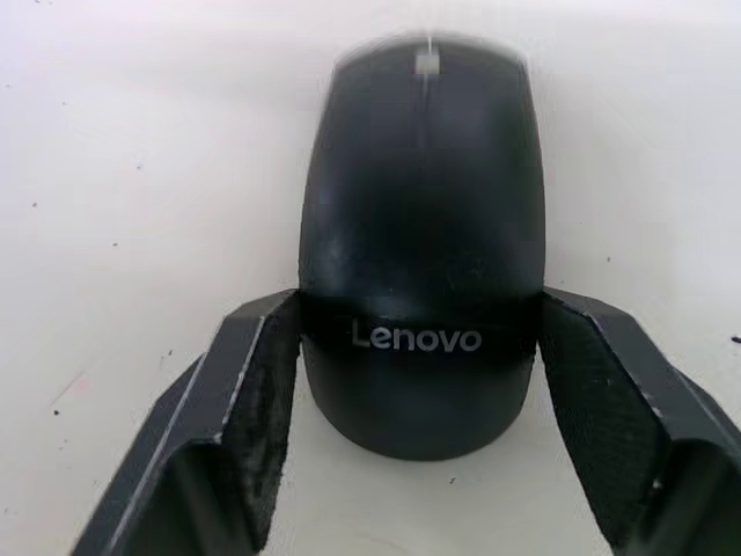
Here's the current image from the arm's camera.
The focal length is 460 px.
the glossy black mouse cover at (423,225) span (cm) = 10
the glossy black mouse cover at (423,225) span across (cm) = 5
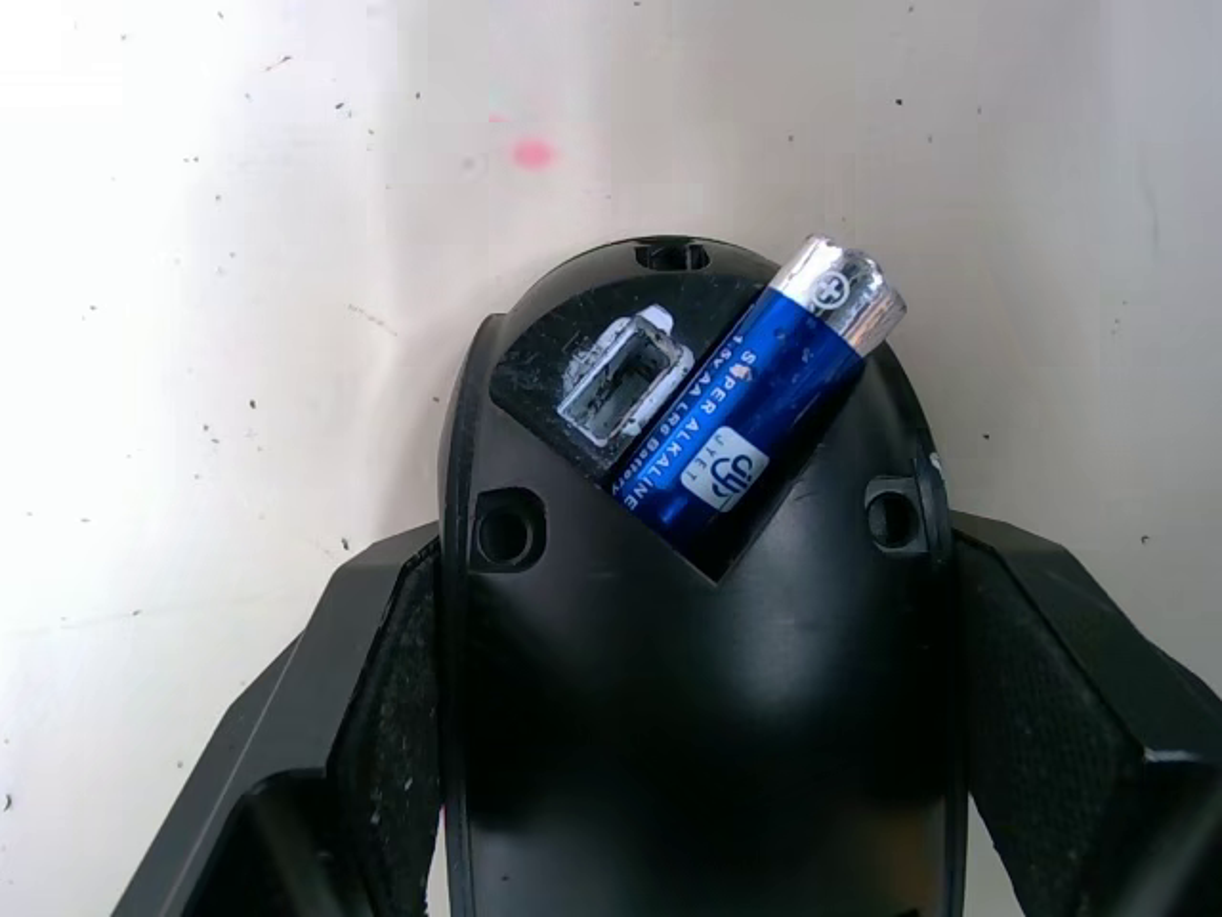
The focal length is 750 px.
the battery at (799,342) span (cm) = 4
